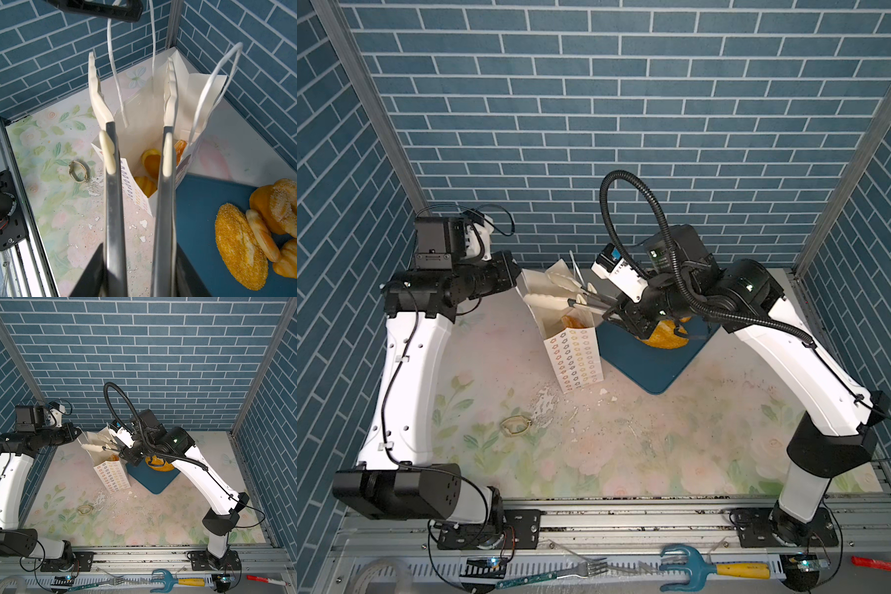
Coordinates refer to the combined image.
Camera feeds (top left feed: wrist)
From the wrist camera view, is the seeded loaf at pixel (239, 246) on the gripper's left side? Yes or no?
no
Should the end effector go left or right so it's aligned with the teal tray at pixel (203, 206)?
The answer is right.
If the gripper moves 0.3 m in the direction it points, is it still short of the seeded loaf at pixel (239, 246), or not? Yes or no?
no
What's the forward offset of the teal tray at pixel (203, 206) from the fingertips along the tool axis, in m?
Roughly 0.292 m.
